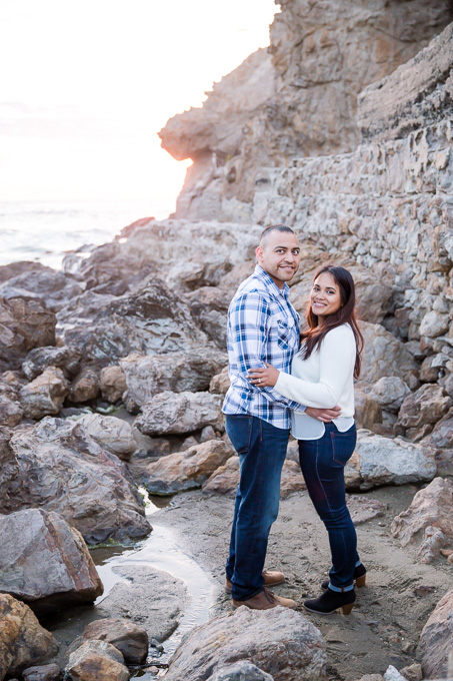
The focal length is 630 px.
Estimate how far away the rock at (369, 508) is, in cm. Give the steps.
Opposite edges: (347, 506), (387, 506)
Actual size ~ 27.9 cm
Size in pixels = 387 - 347 = 40 px
Distance = focal length * actual size / size in pixels = 630 * 27.9 / 40 = 439.4 cm
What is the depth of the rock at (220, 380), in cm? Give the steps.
Opposite edges: (223, 368), (223, 395)
Actual size ~ 29.9 cm
Size in pixels = 395 - 368 = 27 px
Distance = focal length * actual size / size in pixels = 630 * 29.9 / 27 = 697.7 cm
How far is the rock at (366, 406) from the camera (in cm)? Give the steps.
Opposite edges: (367, 393), (368, 429)
Actual size ~ 33.4 cm
Size in pixels = sqrt((368 - 367)**2 + (429 - 393)**2) = 36 px
Distance = focal length * actual size / size in pixels = 630 * 33.4 / 36 = 584.5 cm
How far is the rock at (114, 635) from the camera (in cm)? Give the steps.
Opposite edges: (86, 626), (146, 659)
Actual size ~ 31.0 cm
Size in pixels = sqrt((146 - 86)**2 + (659 - 626)**2) = 68 px
Distance = focal length * actual size / size in pixels = 630 * 31.0 / 68 = 287.2 cm
